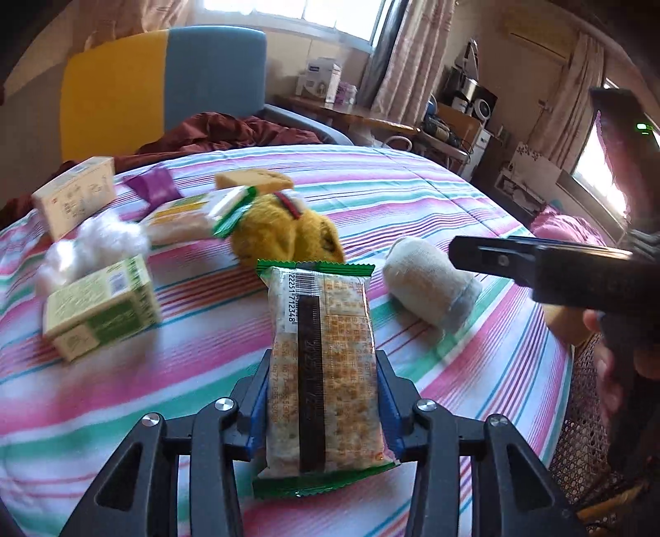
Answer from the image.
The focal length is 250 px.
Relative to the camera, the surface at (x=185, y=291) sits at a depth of 15 centimetres.
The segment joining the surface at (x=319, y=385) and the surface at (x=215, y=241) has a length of 15 centimetres.
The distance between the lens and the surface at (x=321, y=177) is 32 centimetres.
